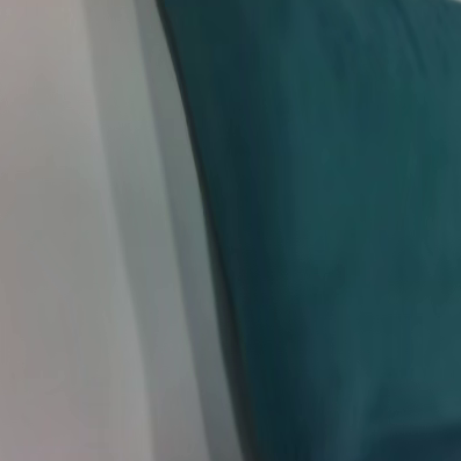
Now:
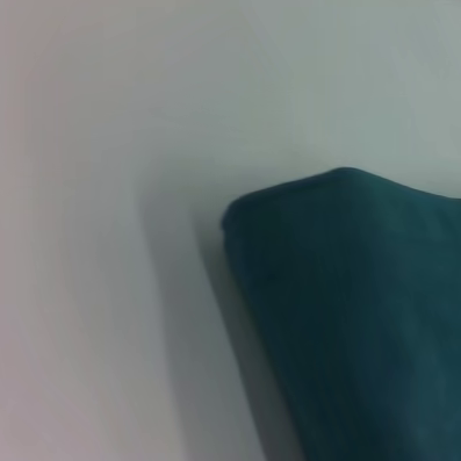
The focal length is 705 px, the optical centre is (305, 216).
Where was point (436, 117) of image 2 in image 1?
out of view
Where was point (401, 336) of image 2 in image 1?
[298, 6]
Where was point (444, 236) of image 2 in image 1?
out of view
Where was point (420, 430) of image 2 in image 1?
[301, 76]
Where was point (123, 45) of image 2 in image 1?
out of view
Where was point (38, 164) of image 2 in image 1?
out of view
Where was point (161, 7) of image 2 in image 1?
out of view
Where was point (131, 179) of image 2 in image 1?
out of view
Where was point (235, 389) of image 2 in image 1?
[143, 18]
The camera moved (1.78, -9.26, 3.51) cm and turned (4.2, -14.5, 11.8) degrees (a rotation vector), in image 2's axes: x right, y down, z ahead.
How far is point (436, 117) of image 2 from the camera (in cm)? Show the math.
In image 1: out of view, so can't triangulate
Depth ≈ 35.8 cm
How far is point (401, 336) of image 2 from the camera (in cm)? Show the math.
In image 1: (298, 6)
Lens distortion: small
With the camera's turn undone = (298, 6) rotated by (-4.2, 14.5, -11.8) degrees = (439, 44)
Shift in y = 44 − 336 = -292 px
Pixels from centre = 44 − 216 = -172 px
Depth = (focal length × move down − pixels from centre × move ahead) / shift = (705 × (-9.26) − (-172) × 3.51) / (-292) = (-6528.3 − (-603.72)) / (-292) = -5924.58 / (-292) = 20.3 cm
